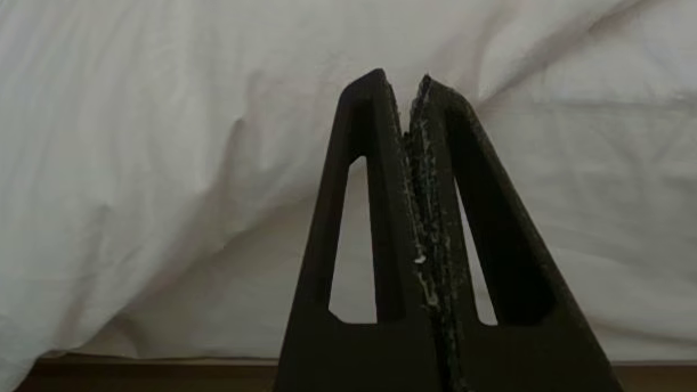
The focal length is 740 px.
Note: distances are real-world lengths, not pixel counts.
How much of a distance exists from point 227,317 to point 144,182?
0.17 meters

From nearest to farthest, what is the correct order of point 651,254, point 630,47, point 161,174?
point 161,174
point 630,47
point 651,254

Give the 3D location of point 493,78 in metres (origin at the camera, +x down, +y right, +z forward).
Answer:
(-0.064, 0.077, 0.393)

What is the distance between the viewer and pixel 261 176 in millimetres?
379

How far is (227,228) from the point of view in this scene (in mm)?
393

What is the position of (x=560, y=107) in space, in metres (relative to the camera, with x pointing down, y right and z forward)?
(-0.051, 0.121, 0.418)

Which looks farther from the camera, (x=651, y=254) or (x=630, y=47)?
(x=651, y=254)

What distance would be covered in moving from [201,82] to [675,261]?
0.32m

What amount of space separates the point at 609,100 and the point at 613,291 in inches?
5.52

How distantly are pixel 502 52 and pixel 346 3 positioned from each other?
8.8 cm

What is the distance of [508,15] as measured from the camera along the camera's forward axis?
1.272ft

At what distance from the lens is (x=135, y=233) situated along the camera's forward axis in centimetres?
37.2

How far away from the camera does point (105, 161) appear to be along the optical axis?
1.205 ft

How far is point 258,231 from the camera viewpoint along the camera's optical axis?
457 mm

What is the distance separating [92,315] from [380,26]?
208 mm

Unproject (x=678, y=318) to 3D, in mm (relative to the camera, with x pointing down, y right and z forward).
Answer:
(83, 225, 512)

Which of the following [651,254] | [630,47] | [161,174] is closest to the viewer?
[161,174]

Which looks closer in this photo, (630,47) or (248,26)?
(248,26)

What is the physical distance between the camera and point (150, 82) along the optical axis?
370 mm

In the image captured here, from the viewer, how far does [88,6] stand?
388 millimetres

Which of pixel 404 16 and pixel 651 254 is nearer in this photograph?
pixel 404 16

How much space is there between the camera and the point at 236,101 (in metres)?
0.37

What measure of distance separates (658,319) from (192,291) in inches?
12.42
